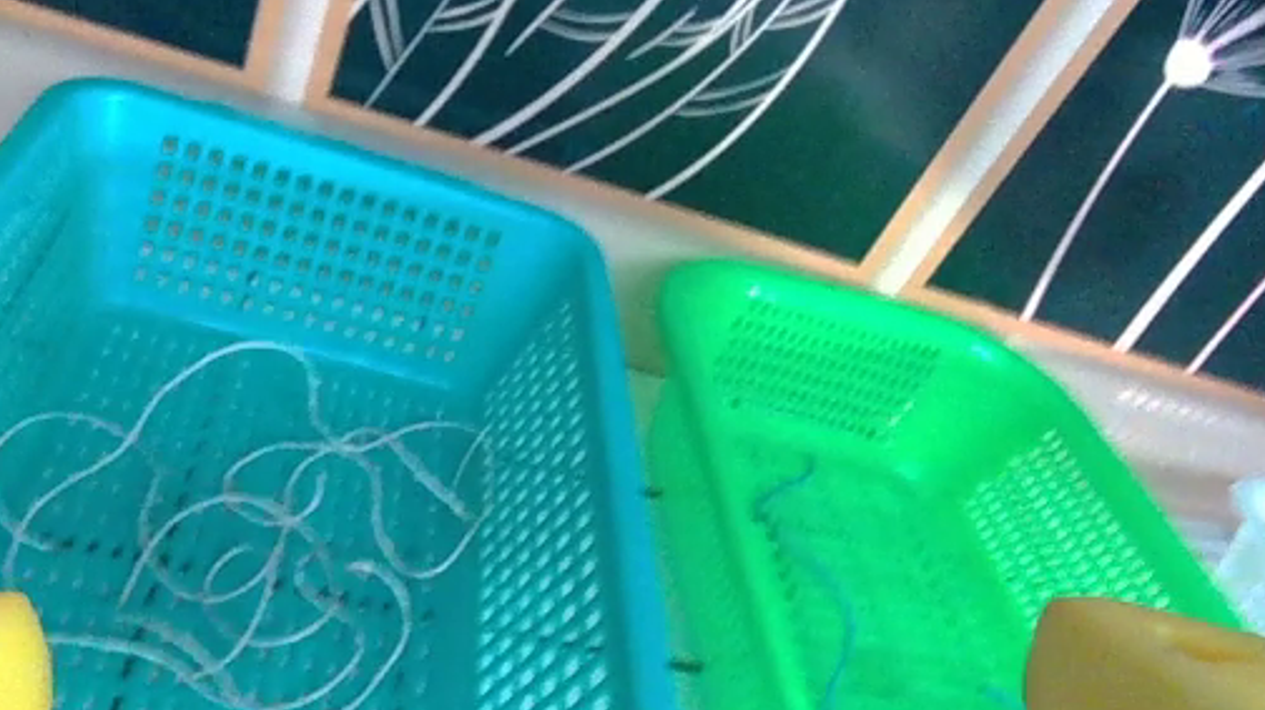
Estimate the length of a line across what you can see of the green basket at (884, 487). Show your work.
Actual size ≈ 25.2 cm
Edge pixels: (675, 573), (1202, 569)
Apparent size = √((1202 − 675)² + (573 − 569)²) = 527 px
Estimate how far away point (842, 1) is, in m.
0.47
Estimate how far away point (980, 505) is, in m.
0.57
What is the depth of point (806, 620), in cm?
48.4
